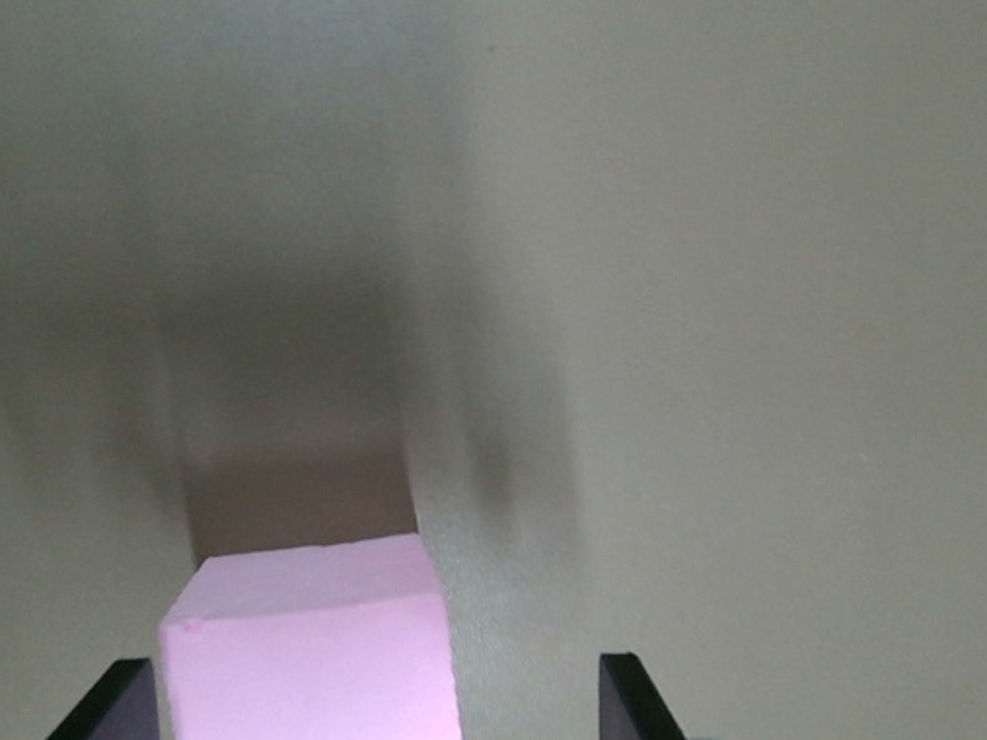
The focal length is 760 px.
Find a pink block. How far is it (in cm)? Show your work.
Position in the image: (310, 680)
Opposite edges: (174, 724), (452, 688)
Apparent span = sqrt((452 - 174)^2 + (724 - 688)^2) = 280 px
Real span ≈ 6.1 cm
Depth = focal length * real span / apparent span = 760 * 6.1 / 280 = 16.6 cm
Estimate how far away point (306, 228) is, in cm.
21.9
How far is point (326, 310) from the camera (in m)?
0.220
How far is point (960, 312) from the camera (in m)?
0.240
